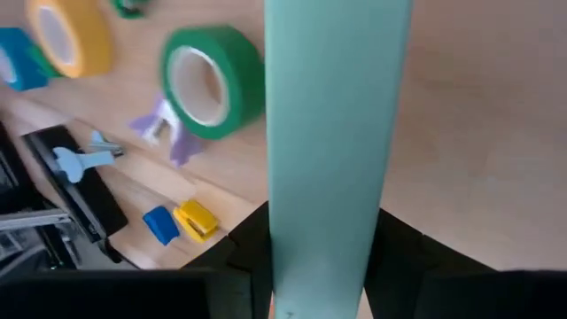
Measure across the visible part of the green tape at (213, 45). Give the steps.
Actual size ≈ 6.0 cm
Edge pixels: (209, 26), (217, 138)
Size in the image = √((217 - 209)² + (138 - 26)²) = 112 px
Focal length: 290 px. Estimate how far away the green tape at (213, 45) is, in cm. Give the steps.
Distance from the camera = focal length · actual size / size in the image = 290 · 6.0 / 112 = 15.5 cm
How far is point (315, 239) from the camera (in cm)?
7.5
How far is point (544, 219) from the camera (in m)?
0.12
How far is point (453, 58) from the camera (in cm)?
11.0
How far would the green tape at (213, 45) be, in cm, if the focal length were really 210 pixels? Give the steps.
Distance from the camera = focal length · actual size / size in the image = 210 · 6.0 / 112 = 11.2 cm
